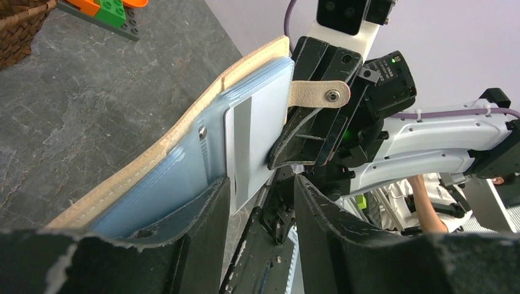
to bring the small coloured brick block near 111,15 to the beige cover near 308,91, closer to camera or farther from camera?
closer
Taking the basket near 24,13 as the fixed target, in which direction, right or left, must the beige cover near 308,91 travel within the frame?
left
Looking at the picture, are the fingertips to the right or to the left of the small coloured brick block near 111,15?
right
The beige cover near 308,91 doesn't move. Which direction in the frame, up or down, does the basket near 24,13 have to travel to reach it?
down
